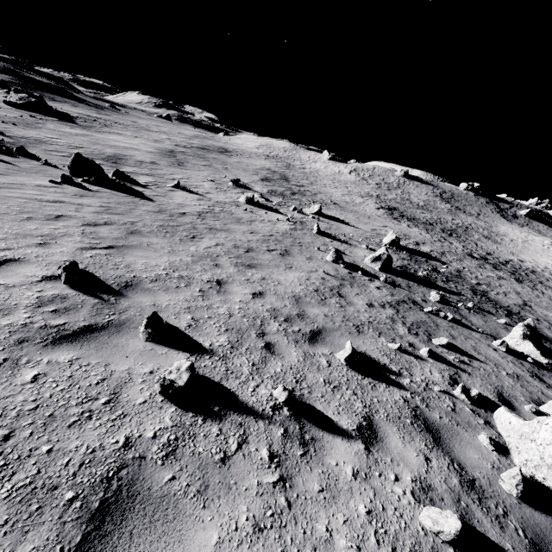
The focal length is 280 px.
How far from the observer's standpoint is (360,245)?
18.8m

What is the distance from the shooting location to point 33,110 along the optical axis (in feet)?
136

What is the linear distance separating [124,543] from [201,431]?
1070 mm

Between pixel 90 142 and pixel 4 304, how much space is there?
107 feet

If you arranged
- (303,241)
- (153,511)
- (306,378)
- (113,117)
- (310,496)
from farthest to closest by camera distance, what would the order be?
(113,117) → (303,241) → (306,378) → (310,496) → (153,511)

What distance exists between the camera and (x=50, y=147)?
2173 centimetres

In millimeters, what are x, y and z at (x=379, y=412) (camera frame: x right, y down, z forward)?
(1539, 2041, 4121)

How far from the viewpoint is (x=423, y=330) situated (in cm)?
838

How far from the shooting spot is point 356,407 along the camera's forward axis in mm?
4086

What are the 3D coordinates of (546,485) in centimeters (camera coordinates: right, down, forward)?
(356, 276, 364)

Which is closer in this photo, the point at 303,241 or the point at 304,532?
the point at 304,532

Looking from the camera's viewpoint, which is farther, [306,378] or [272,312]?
[272,312]

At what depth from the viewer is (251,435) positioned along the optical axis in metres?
3.11

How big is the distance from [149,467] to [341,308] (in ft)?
21.0

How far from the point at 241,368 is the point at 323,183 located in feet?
175

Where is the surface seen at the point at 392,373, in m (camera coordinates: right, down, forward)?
(2.24, 1.89, 5.33)

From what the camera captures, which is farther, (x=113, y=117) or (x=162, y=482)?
(x=113, y=117)

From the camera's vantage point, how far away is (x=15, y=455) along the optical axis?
2.27 meters

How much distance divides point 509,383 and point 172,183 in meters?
22.6

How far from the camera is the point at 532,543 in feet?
9.41

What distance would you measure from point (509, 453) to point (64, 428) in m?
5.86

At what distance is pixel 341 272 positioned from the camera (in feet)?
39.3

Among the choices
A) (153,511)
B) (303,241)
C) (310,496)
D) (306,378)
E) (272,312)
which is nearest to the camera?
(153,511)
